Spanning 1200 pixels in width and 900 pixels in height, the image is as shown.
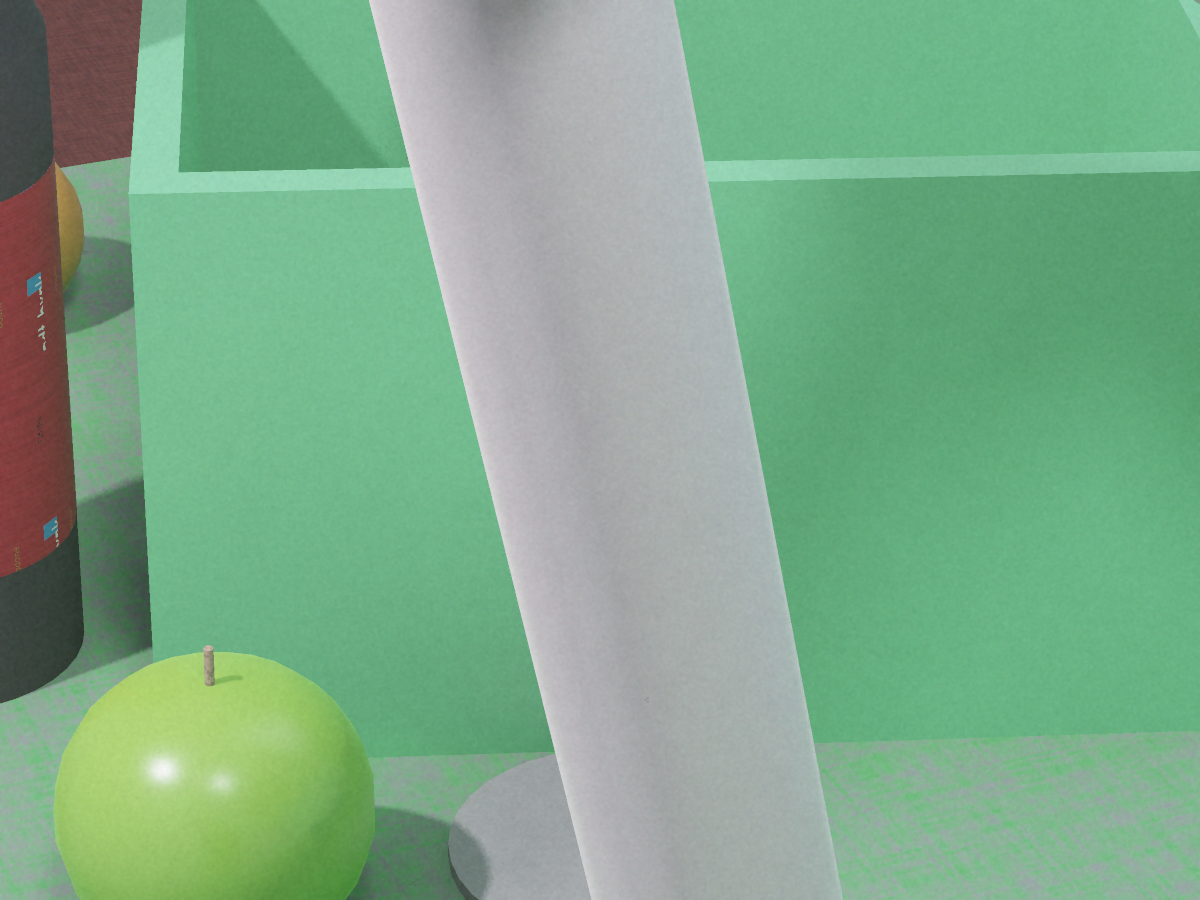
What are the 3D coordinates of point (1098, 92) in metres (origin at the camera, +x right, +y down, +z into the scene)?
(0.152, -0.109, 1.156)

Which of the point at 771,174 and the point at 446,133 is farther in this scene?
the point at 771,174

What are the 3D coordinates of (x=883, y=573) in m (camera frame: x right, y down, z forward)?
(0.076, 0.033, 1.012)

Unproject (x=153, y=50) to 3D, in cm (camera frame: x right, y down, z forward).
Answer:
(-12.0, -10.7, 102.0)

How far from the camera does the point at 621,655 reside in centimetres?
60.7

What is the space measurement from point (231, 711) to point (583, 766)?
0.979 ft

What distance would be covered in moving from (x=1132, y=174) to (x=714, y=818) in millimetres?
373

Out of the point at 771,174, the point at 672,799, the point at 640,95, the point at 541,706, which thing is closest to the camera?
the point at 640,95

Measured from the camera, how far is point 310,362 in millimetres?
968

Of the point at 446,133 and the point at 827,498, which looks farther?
the point at 827,498

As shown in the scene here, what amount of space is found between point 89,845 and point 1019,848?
247 mm

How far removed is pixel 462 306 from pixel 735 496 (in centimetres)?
5.7

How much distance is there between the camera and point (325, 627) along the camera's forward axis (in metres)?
1.007

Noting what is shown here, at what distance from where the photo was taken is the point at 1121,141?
1139 mm

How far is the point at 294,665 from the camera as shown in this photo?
1.012 meters

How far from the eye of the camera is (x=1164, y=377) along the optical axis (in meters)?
0.990

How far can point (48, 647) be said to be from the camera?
1.054 metres

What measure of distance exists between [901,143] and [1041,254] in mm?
196

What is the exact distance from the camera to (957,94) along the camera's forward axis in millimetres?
1152

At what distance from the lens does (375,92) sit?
1.137m

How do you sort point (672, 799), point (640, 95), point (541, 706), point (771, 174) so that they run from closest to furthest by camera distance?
1. point (640, 95)
2. point (672, 799)
3. point (771, 174)
4. point (541, 706)

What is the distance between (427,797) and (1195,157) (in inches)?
10.35
